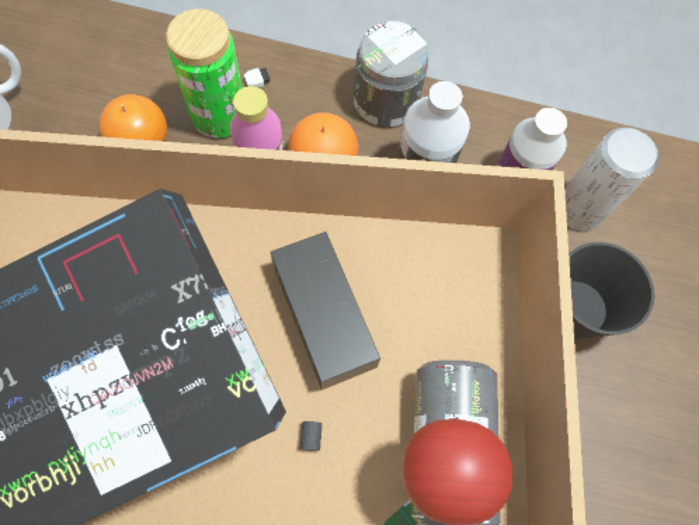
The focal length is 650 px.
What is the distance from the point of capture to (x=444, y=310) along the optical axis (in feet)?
2.209

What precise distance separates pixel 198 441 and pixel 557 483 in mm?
290

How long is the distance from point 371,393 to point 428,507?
0.172 m

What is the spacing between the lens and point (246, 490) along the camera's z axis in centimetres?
60.8

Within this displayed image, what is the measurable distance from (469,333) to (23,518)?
1.380ft

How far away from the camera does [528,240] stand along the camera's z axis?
2.184 ft

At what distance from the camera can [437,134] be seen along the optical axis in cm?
60.5

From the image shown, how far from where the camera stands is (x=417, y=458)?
1.602 feet

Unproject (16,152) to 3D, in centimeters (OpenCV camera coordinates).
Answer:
(-31.7, -10.5, 61.4)

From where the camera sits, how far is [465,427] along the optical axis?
0.493m

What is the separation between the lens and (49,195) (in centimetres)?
70.0

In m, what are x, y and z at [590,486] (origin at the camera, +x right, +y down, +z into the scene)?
(0.227, 0.211, 0.624)

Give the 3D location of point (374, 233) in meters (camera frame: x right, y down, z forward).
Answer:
(0.026, -0.031, 0.699)

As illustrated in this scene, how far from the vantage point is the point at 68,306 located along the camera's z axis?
469 mm

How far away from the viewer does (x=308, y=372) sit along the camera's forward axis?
0.647 meters
